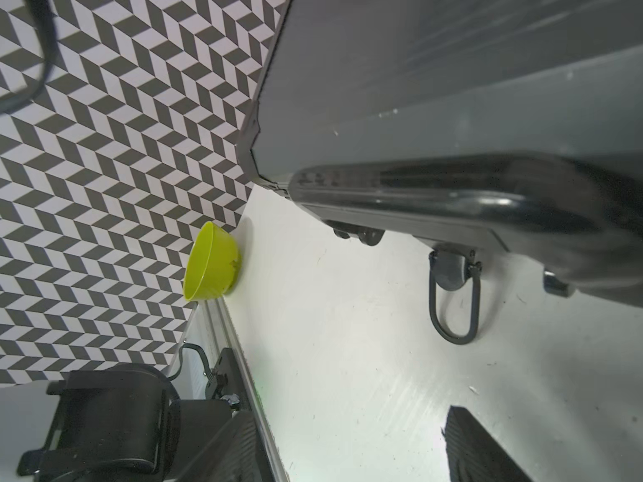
### Quick one: depth of the yellow-green bowl at 213,263 (centimeters)? Return JSON.
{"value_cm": 38.1}

### Sideways distance, fingertips to the yellow-green bowl at 213,263 (centimeters)? Return JSON. Count right as positive.
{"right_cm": -15.2}

